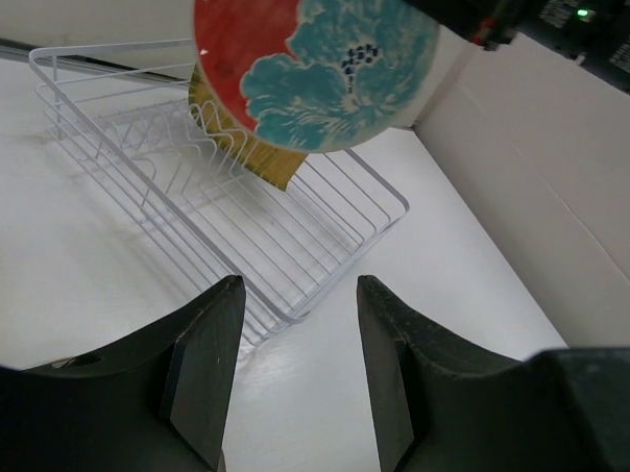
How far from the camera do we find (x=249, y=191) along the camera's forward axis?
23.89 inches

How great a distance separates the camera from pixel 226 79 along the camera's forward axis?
0.349 metres

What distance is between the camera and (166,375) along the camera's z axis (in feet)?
0.243

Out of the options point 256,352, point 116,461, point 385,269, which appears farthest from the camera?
point 385,269

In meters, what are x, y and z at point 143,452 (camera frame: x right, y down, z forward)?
(-0.029, 0.036, 0.067)

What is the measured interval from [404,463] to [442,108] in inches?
41.39

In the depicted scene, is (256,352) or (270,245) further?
(270,245)

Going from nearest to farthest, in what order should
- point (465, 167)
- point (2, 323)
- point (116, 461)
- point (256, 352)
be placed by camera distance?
point (116, 461), point (2, 323), point (256, 352), point (465, 167)

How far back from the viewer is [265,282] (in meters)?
0.516

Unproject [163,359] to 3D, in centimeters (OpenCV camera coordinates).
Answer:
(-2.8, 2.3, 7.5)

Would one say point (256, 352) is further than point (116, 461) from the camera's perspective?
Yes

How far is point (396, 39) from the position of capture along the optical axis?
34.9cm

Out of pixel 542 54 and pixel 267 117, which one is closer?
pixel 267 117

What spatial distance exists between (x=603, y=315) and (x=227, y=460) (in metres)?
0.727

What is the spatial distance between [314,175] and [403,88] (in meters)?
0.350

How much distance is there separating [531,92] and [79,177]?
2.748 ft

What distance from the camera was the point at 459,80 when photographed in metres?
0.971

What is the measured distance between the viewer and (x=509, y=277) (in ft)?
2.684

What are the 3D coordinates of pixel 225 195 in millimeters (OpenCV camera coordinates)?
(-126, -58, 578)

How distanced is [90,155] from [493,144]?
2.619 ft

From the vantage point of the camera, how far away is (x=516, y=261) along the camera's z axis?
879 millimetres

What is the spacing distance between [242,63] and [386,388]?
32.4 centimetres

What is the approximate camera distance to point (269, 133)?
0.380m
